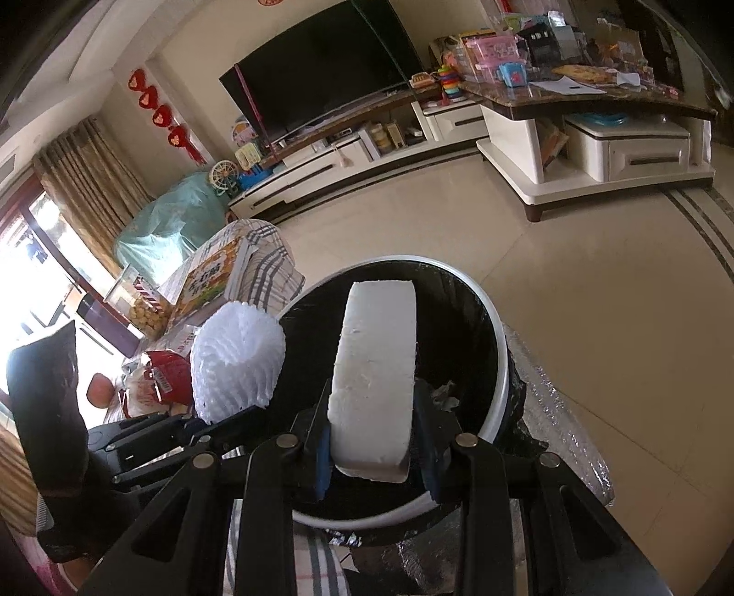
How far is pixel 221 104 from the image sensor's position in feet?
4.690

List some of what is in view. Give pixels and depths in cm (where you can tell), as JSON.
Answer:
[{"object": "TV stand", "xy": [349, 151], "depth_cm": 145.3}, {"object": "net", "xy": [236, 362]}, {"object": "coffee table", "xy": [592, 124]}, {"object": "white foam block", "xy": [376, 372], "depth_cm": 9.6}]

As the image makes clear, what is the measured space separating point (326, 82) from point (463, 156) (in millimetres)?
920

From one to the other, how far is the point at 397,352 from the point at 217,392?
0.107 m

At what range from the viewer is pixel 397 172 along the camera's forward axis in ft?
4.973

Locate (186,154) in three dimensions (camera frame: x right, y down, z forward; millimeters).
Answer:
(-1521, -1299, 1660)

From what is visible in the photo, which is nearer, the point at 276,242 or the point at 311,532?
the point at 311,532

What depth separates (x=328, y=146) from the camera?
1477 mm

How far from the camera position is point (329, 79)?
121.7 cm

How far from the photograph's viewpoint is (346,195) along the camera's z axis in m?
1.627

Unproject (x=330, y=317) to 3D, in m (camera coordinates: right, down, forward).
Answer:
(-0.036, 0.004, 0.239)

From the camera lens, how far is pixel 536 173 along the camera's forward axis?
75.2cm

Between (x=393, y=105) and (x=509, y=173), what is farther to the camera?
(x=393, y=105)

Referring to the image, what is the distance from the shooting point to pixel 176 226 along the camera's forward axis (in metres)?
1.525

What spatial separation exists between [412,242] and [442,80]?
0.995 metres

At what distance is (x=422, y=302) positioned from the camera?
8.69 inches

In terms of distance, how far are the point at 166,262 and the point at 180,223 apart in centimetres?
32.5
